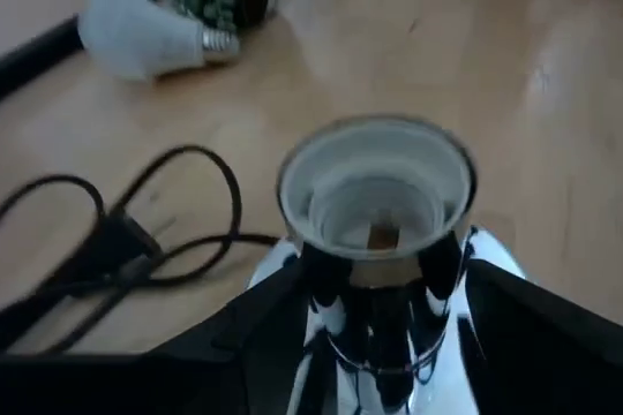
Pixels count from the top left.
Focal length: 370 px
Operator: how far do the fingers have to go forward to get to the white bulb seen at (145,42)
No need to be exact. Reply in plain English.
Robot: Something like 21 cm.
Operator: Operator question: how far should I jog the arm left/right and up/down to center on the white bulb seen at (145,42)? No need to be exact. Reply in plain English.
Robot: Move the gripper 17 cm left and 8 cm up.
